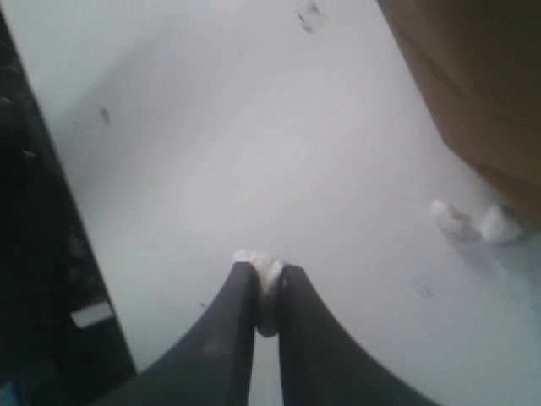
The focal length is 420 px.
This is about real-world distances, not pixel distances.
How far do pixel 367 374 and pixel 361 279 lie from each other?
9.23 inches

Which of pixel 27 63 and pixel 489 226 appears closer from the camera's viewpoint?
pixel 489 226

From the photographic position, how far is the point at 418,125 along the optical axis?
0.989 feet

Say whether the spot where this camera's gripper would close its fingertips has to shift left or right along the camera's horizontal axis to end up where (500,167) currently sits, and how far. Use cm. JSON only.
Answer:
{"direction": "right", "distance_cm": 12.4}

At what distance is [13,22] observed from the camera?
512 mm

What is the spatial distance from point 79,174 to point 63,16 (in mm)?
193

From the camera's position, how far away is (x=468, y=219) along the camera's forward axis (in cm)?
27.6

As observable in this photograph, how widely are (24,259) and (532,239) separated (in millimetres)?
448

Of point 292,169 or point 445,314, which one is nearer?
point 445,314

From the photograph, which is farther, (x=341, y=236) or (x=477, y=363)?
(x=341, y=236)

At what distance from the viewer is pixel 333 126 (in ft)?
1.073

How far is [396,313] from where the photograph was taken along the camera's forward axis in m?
0.283

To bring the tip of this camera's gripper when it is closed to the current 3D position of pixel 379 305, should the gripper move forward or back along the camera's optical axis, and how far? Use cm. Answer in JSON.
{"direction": "forward", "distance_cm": 16.8}

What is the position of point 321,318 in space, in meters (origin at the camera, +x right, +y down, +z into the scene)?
(0.012, 0.027, 0.090)

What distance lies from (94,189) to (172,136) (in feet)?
0.318

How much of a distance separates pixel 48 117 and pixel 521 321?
46.2 centimetres

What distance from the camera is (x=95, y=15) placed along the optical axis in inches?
18.02

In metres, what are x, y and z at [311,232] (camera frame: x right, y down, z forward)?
(0.036, 0.030, 0.318)

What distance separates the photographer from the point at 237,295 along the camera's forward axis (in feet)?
0.319

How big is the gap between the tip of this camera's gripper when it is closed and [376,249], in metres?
0.194

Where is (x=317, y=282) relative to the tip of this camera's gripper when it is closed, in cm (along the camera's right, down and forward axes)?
(4.0, 3.4, 18.9)

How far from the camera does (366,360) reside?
0.075 m

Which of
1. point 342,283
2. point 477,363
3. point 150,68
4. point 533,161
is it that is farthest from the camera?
point 150,68

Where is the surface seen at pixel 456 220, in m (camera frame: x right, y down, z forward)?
(0.126, 0.018, 0.275)

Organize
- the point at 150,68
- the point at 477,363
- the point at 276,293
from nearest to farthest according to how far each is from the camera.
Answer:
the point at 276,293, the point at 477,363, the point at 150,68

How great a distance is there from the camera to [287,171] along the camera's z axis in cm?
33.5
